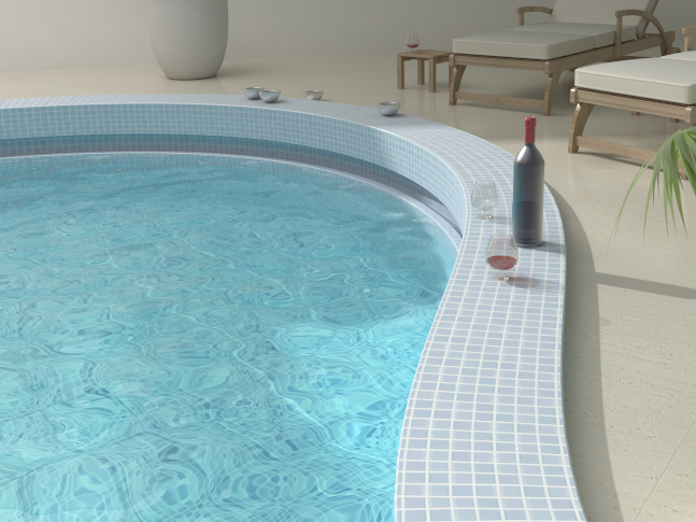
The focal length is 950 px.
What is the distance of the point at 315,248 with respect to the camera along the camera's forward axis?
14.2 feet

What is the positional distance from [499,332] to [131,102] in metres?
4.19

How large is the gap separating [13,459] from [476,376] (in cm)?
131

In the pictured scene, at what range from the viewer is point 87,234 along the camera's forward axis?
4.62 metres

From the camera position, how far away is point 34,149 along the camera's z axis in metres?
6.33

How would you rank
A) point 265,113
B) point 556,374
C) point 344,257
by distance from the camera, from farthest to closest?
point 265,113 → point 344,257 → point 556,374

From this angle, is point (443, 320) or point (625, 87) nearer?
point (443, 320)

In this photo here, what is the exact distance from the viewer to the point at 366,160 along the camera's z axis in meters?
5.51

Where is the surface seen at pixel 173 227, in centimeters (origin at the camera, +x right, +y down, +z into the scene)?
(-86, -16, 468)

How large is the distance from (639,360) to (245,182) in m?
3.29

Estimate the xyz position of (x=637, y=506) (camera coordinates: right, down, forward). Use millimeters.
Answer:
(581, 491, 1949)

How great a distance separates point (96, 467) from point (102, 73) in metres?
6.00

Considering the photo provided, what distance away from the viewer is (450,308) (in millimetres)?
2737

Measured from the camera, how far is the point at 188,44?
24.1 ft

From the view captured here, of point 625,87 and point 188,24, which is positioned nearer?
point 625,87

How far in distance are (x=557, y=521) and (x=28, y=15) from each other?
24.9 feet

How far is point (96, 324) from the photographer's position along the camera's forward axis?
3563 millimetres

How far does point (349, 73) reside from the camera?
301 inches

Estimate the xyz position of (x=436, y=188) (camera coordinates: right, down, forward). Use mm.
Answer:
(424, -347, 4572)

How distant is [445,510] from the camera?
1812mm

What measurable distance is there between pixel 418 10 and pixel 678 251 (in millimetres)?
5965

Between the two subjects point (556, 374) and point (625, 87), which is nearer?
point (556, 374)

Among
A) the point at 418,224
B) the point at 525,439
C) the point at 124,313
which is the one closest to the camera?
the point at 525,439
